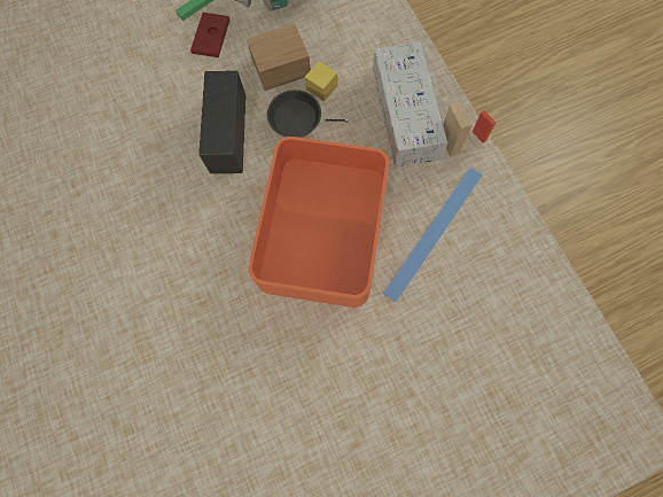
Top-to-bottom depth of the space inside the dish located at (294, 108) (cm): 1.2 cm
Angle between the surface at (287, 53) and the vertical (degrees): 90°
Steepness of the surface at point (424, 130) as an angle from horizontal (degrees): 0°
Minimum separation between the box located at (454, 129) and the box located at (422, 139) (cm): 0.6 cm
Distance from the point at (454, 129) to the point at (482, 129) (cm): 6.1 cm
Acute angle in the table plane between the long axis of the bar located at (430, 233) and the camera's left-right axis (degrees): 54°
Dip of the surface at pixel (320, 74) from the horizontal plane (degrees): 0°
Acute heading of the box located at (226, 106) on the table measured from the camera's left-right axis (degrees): 89°
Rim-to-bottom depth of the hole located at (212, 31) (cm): 0.4 cm
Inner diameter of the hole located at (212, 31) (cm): 1.6 cm
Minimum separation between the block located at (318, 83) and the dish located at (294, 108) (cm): 0.9 cm
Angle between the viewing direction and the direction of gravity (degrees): 16°
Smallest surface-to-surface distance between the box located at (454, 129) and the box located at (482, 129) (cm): 3.1 cm
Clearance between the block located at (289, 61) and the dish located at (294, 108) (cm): 2.2 cm
